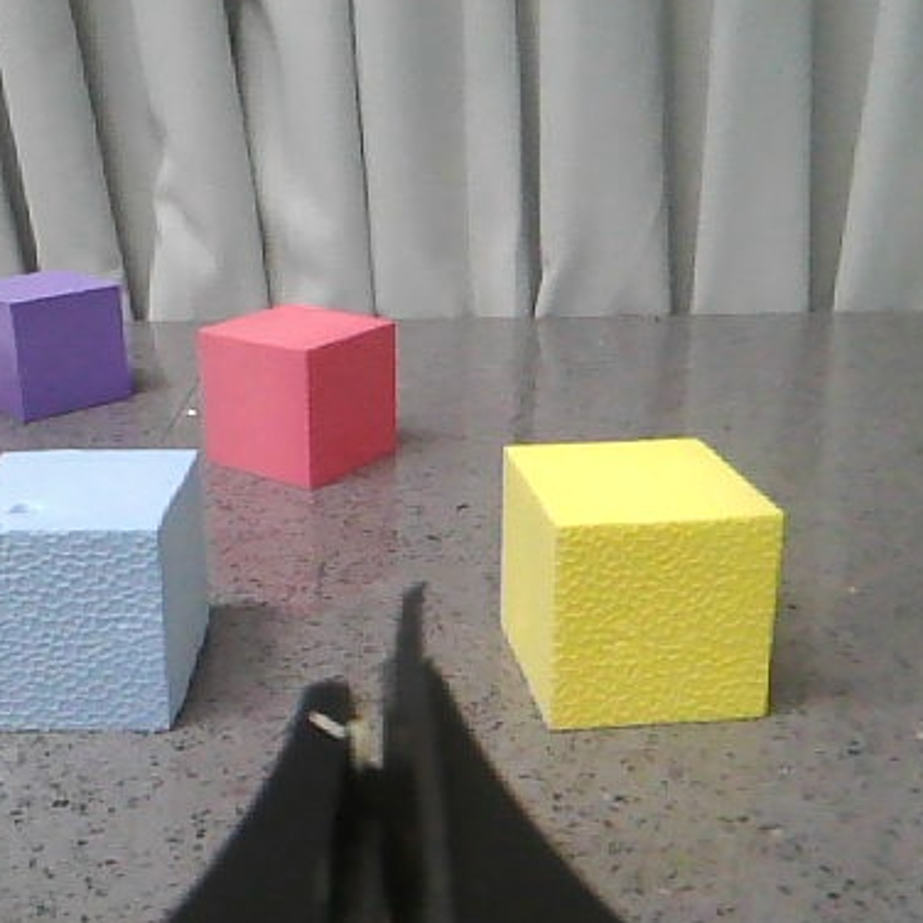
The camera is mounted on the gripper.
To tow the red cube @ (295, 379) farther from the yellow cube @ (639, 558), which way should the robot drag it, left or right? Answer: left
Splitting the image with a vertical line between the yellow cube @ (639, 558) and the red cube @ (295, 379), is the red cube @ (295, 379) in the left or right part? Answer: left
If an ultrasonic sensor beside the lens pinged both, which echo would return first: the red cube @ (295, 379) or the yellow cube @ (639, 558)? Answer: the yellow cube
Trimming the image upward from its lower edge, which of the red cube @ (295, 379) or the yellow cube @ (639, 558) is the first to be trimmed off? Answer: the yellow cube
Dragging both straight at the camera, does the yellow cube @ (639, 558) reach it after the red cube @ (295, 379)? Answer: no
